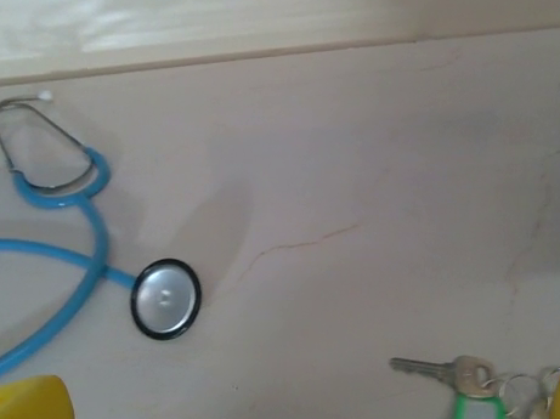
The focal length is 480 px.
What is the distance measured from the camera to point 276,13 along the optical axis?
54.3 centimetres

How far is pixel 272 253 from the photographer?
31.3 cm

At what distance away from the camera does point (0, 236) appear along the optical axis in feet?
1.12

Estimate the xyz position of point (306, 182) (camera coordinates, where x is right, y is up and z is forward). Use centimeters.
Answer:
(2.1, 2.0, 36.5)

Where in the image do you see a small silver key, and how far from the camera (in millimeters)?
[441,369], 242 millimeters

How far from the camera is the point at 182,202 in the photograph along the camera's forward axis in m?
0.36

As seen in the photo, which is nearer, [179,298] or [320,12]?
[179,298]

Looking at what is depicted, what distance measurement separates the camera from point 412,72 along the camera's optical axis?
488 millimetres

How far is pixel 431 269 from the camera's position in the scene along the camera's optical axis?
294 mm

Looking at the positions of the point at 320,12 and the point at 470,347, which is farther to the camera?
the point at 320,12

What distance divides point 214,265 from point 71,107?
0.27 metres

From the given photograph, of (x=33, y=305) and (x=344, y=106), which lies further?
(x=344, y=106)

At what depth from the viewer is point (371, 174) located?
1.206 ft

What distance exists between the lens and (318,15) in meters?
0.55

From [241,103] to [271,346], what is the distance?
0.27 metres

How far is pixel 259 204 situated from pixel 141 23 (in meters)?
0.30

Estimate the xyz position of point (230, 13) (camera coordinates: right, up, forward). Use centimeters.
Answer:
(-5.5, 21.7, 53.7)

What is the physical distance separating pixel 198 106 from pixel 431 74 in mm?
236
